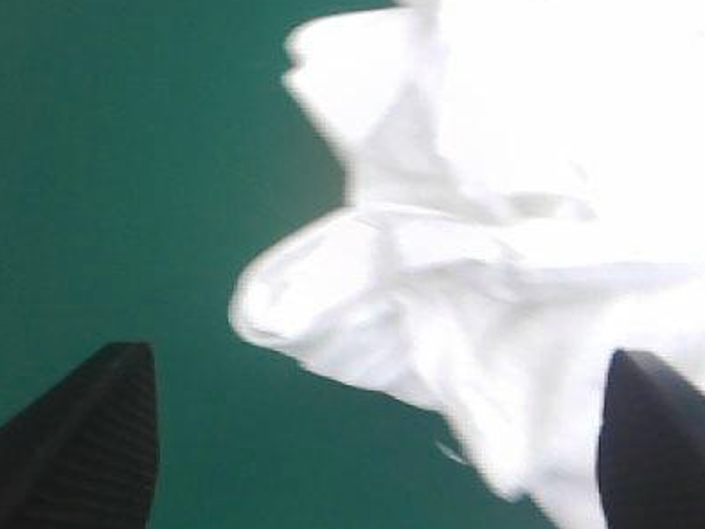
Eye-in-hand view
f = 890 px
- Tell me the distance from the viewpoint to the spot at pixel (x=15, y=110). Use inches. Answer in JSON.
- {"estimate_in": 16.9}
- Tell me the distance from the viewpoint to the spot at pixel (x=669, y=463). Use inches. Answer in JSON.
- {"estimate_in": 3.9}
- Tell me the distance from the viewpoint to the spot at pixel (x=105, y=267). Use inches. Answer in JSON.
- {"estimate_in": 14.9}
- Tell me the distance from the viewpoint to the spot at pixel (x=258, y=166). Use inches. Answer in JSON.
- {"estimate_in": 13.5}
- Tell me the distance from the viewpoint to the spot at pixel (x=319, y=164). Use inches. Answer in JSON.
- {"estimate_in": 12.9}
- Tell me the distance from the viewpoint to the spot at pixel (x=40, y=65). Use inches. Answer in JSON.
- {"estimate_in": 16.7}
